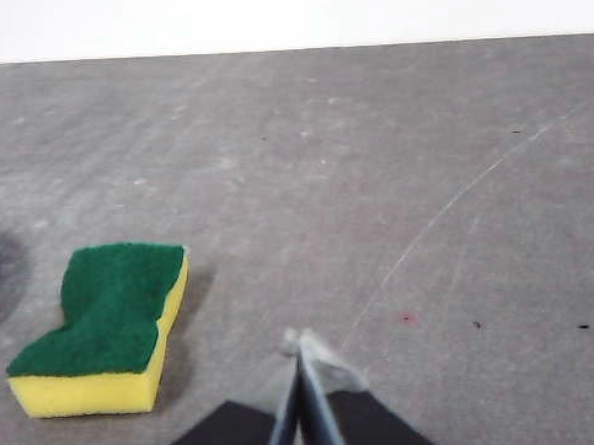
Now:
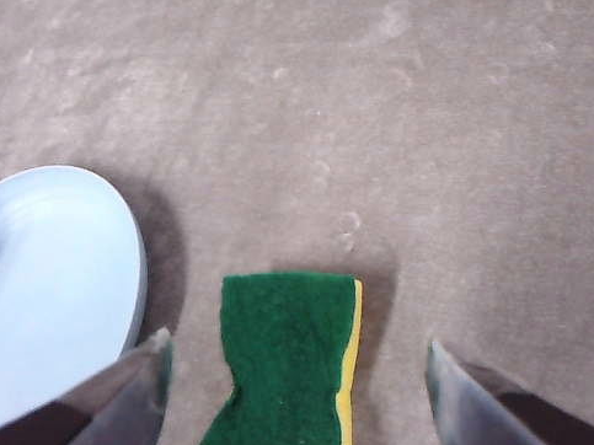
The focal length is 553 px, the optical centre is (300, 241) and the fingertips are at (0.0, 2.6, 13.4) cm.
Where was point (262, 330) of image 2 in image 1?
[104, 271]
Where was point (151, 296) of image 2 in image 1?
out of view
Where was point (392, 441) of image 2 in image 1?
[197, 365]
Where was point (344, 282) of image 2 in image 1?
[176, 248]
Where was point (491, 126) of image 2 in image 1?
[287, 207]
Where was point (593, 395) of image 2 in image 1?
[344, 323]
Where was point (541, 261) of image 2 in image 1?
[313, 263]
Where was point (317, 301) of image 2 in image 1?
[153, 257]
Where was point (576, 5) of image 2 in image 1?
[338, 162]
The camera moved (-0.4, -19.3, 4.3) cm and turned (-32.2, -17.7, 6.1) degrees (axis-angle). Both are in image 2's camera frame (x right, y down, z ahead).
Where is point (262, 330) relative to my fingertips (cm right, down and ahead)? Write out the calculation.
Same point in image 1: (104, 271)
Lens distortion: small
Corrected for the turn = (104, 271) rotated by (32.2, 17.7, -6.1) degrees = (260, -46)
Parallax in y = -46 − 330 = -376 px
Pixels from centre = -46 − 241 = -287 px
Depth = (focal length × move down − pixels from centre × move ahead) ÷ parallax = (553 × (-19.3) − (-287) × 4.3) ÷ (-376) = (-10672.9 − (-1234.1)) ÷ (-376) = -9438.8 ÷ (-376) = 25.1 cm
Right of the camera = (x − centre x) × depth ÷ focal length = (262 − 300) × 25.1 ÷ 553 = -1.7 cm
Down from the camera = (y − centre y) × depth ÷ focal length = (330 − 241) × 25.1 ÷ 553 = 4.0 cm
From the fingertips = (right, down, depth) − fingertips = (-1.7, 4.0, 25.1) − (0.0, 2.6, 13.4) = (-1.7, 1.4, 11.7) cm
Between the fingers? no
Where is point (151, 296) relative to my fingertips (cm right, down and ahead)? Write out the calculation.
Same point in image 1: out of view, so can't triangulate
Estimated depth ≈ 33.0 cm
Right of the camera = (x − centre x) × depth ÷ focal length = (151 − 300) × 33.0 ÷ 553 = -8.9 cm
Down from the camera = (y − centre y) × depth ÷ focal length = (296 − 241) × 33.0 ÷ 553 = 3.3 cm
From the fingertips = (right, down, depth) − fingertips = (-8.9, 3.3, 33.0) − (0.0, 2.6, 13.4) = (-8.9, 0.7, 19.6) cm
Between the fingers? no
